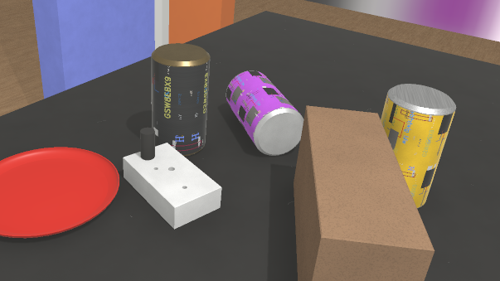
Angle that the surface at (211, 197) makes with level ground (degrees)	90
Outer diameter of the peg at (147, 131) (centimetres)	1.5
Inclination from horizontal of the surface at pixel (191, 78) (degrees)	90
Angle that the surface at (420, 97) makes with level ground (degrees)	0
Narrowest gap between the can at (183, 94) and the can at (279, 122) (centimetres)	4.6
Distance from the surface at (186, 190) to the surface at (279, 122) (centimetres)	14.8
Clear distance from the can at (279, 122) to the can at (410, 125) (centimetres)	8.7
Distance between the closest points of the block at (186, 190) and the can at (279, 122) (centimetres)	8.8
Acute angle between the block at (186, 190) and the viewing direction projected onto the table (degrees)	45
